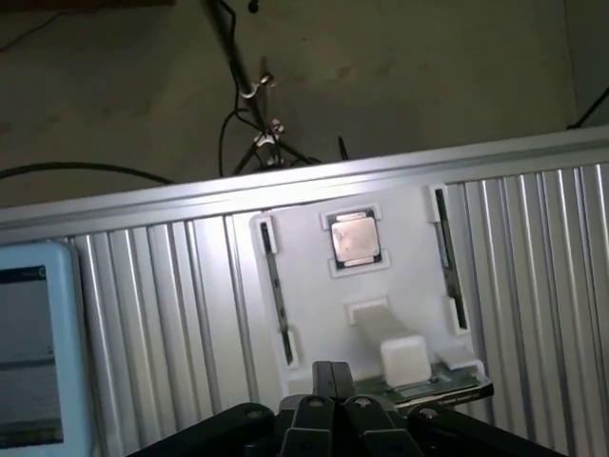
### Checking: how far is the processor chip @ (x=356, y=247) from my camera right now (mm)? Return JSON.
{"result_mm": 359}

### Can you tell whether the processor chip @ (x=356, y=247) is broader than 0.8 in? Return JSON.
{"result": true}

